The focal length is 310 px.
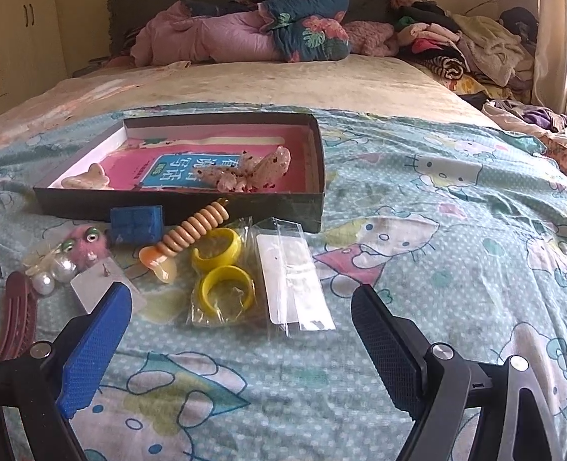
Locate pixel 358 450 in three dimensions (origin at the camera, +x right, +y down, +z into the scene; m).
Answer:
(0.043, 0.115, 0.126)

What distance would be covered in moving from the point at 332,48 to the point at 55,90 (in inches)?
51.87

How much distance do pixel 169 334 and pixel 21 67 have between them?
2.83 meters

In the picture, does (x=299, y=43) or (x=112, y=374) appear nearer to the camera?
(x=112, y=374)

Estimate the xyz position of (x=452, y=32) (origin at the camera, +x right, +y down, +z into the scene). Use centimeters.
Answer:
(101.4, -107.3, 127.1)

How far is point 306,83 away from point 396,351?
2.548 ft

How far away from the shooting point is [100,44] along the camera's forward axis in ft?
6.43

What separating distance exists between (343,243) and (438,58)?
1.57 metres

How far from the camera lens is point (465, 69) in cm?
127.1

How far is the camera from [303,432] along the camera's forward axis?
13.5 centimetres

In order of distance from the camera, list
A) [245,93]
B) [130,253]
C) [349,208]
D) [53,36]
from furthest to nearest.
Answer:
1. [53,36]
2. [245,93]
3. [349,208]
4. [130,253]

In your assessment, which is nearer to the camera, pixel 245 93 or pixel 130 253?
pixel 130 253

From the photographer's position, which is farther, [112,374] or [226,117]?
[226,117]

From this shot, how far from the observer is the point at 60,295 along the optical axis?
190 millimetres

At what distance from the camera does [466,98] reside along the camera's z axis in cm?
129.7

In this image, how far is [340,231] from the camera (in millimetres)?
245

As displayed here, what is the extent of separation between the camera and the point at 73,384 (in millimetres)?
58

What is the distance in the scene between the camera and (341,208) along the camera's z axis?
289 mm

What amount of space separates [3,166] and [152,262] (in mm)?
466

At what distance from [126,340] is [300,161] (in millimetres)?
282

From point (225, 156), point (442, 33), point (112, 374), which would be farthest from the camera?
point (442, 33)

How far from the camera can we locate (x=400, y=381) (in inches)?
3.00

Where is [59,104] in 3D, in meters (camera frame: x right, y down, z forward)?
(-0.783, -0.441, 0.802)
